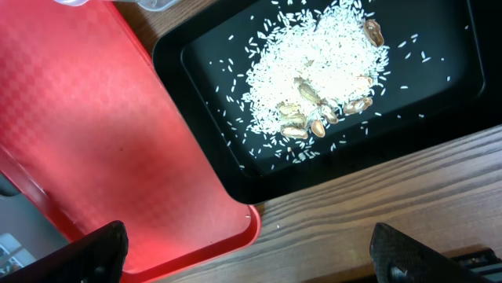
<question>Estimate the sideways and vertical offset of the black tray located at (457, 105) from the gripper's line of sight. I need it in m. Answer in a sentence.</question>
<answer>To line the gripper up with the black tray, it should move 0.193 meters to the right and 0.004 meters up.</answer>
<question>Moving forward 0.2 meters along where it's aimed, does the hand stay short of the black tray?</question>
<answer>no</answer>
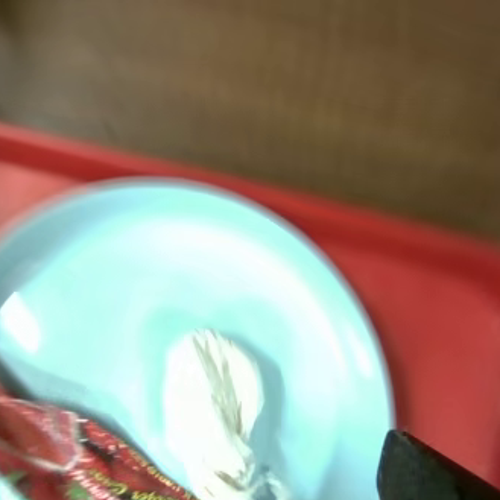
<question>Estimate the sideways and vertical offset of the red wrapper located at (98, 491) from the gripper's line of sight. I need it in m. Answer in a sentence.</question>
<answer>To line the gripper up with the red wrapper, it should move 0.033 meters to the left and 0.090 meters down.</answer>
<question>Moving forward 0.11 meters along where it's aimed, does the hand stay short of the red wrapper?</question>
<answer>no</answer>
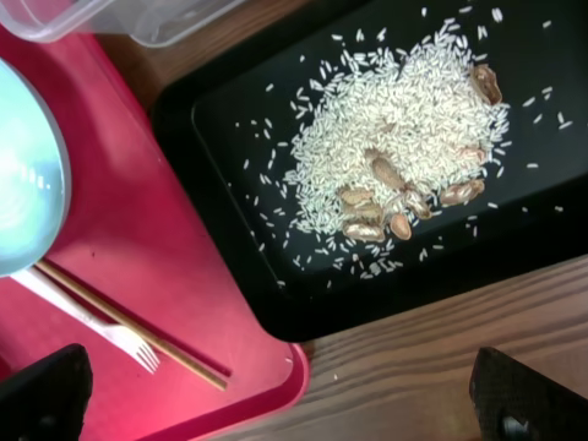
<question>Estimate the sideways and vertical offset of the black tray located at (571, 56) from the gripper's line of sight. I need it in m. Answer in a sentence.</question>
<answer>To line the gripper up with the black tray, it should move 0.163 meters to the right and 0.062 meters up.</answer>
<question>Moving forward 0.4 meters along where it's aimed, does the hand stay short of the black tray?</question>
<answer>no</answer>
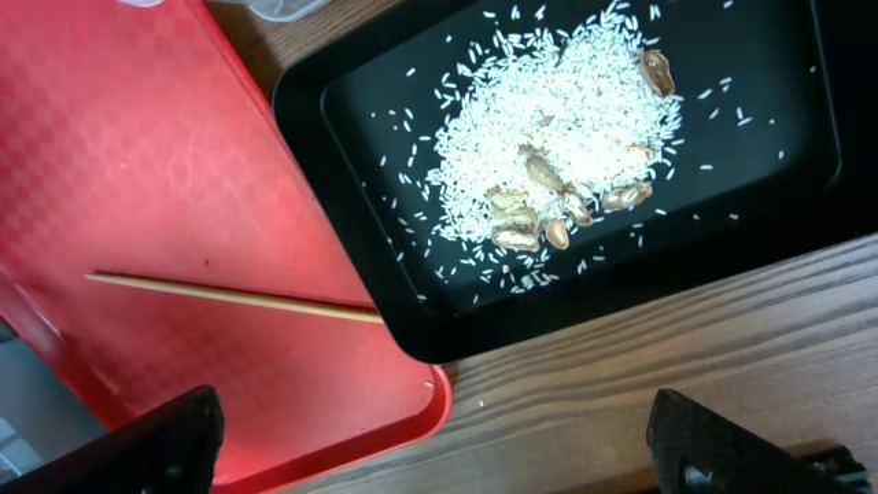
<question>Estimate the sideways and vertical offset of the black tray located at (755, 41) from the gripper's line of sight. I need it in m. Answer in a sentence.</question>
<answer>To line the gripper up with the black tray, it should move 0.158 meters to the right and 0.072 meters up.</answer>
<question>Moving forward 0.2 meters along where it's aimed, does the hand stay short of the black tray?</question>
<answer>no</answer>
